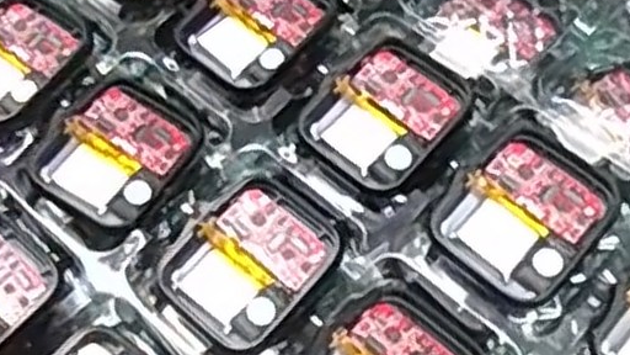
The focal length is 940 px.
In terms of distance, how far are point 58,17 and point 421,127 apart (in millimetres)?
120

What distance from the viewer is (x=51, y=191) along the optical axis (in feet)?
0.847

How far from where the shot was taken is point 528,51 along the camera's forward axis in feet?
0.908

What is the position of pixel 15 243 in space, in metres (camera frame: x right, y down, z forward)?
(-0.082, 0.018, 0.256)

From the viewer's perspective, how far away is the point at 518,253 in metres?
0.244

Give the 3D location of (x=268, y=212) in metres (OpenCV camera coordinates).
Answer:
(-0.012, 0.009, 0.254)

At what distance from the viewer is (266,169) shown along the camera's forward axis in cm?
26.0

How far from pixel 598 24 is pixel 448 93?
0.052 m

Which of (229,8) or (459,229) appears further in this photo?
(229,8)

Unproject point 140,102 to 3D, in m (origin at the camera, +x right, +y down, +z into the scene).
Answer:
(-0.051, -0.022, 0.272)

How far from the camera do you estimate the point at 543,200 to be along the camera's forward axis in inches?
9.75

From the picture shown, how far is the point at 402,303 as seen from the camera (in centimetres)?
24.1

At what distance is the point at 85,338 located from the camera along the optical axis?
237 mm

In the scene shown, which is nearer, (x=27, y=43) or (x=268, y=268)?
(x=268, y=268)

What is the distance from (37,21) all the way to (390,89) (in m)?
0.111

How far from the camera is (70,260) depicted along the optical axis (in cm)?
25.3

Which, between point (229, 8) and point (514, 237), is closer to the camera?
point (514, 237)

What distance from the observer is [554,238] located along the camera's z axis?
0.243 meters

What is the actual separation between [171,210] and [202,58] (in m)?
0.051

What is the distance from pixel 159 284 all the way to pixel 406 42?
100 mm

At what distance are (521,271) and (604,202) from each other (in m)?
0.029
